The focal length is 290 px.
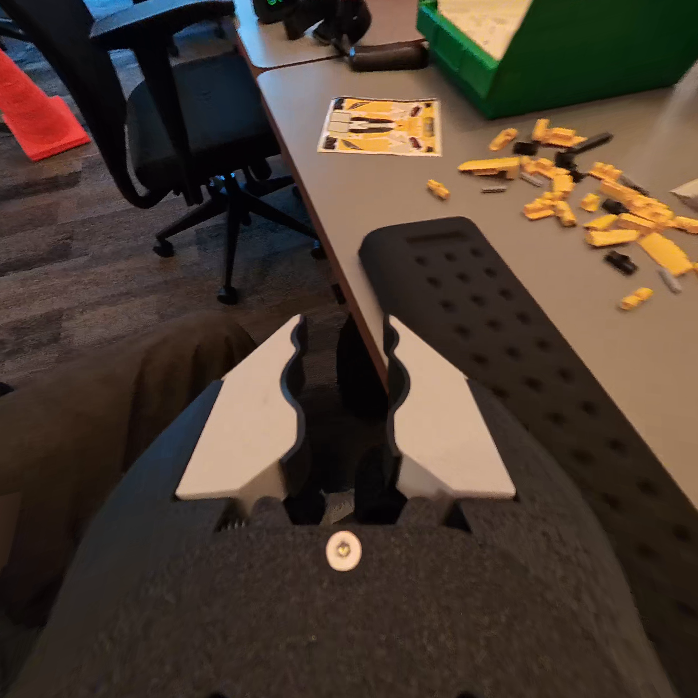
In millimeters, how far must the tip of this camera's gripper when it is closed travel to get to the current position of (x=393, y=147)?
275

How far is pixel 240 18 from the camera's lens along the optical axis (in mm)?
506

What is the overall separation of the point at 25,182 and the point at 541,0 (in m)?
2.18

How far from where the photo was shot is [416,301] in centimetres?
19.6

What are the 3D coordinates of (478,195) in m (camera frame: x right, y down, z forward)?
(0.127, -0.150, 0.286)

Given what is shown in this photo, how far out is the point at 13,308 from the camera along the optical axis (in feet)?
3.57

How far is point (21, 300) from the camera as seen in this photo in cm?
110.4

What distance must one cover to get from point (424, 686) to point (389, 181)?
0.34m

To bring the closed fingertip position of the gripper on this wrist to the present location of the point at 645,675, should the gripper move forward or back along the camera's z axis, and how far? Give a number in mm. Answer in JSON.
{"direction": "back", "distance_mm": 112}

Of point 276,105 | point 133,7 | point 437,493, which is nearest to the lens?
point 437,493

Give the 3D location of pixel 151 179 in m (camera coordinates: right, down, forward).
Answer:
(-0.494, -0.423, 0.731)

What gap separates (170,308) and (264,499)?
3.963ft

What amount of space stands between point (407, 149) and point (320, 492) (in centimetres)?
59.8

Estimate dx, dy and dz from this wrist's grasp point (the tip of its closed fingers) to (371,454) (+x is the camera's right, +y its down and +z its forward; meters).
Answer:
(0.016, 0.086, 0.044)

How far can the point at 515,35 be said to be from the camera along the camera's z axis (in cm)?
27.3

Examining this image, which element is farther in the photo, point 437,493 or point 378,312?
point 378,312

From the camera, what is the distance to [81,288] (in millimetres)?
1125

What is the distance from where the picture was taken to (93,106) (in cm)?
58.7

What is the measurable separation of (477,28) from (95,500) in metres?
0.67

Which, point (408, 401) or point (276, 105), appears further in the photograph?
point (276, 105)

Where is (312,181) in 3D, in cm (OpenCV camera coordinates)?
(-3.8, -17.2, 30.1)

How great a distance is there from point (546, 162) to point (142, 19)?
25.46 inches

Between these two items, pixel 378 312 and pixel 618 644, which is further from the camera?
pixel 378 312

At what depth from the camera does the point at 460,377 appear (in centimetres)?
9.4

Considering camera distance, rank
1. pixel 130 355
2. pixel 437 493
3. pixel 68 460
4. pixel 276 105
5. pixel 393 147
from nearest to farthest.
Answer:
pixel 437 493 → pixel 68 460 → pixel 130 355 → pixel 393 147 → pixel 276 105

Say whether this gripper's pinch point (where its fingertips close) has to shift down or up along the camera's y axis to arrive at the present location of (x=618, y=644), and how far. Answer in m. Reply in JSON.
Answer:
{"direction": "down", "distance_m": 0.058}

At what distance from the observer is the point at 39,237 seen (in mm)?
1260
